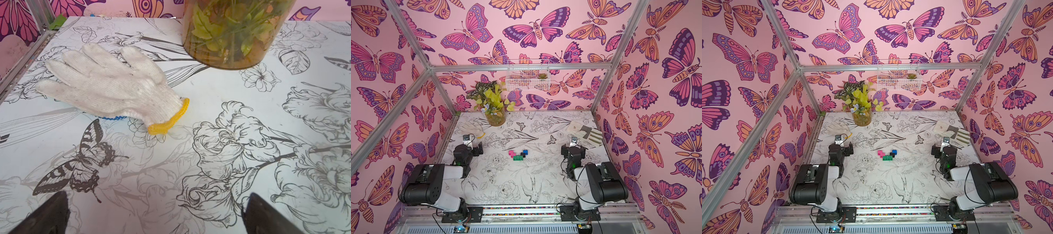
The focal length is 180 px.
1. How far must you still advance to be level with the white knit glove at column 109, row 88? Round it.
16 cm
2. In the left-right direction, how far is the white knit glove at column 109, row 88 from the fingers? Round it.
7 cm to the left
